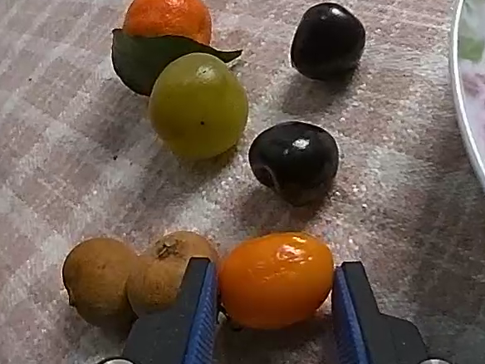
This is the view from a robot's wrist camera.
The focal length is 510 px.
Prompt: To tow the leaf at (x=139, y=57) closer to the centre of the photo, which side of it should the rope be tied to, left or right?
Response: right

Prompt: To centre the leaf in a zoomed-in view, which direction should the image itself be dragged, left or right?
Response: right

Prompt: Is `depth(the leaf) - depth(the small orange fruit at (x=276, y=279))` positive or negative?
Response: positive

Prompt: Suppose the picture is reflected across a vertical line. Would the small orange fruit at (x=276, y=279) then sit to the left or right of the green fruit at (x=198, y=103)?
Response: left

